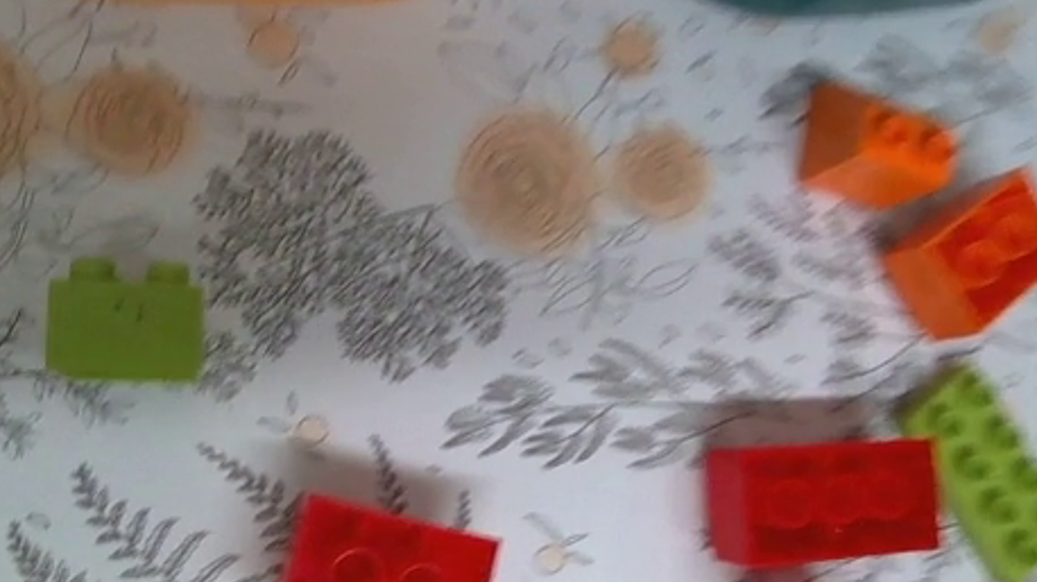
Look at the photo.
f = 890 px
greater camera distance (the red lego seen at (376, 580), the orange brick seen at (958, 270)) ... the orange brick
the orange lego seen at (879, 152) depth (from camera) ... 10 inches
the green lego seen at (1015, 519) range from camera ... 11 inches
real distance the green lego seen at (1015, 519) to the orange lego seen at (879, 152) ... 5 inches
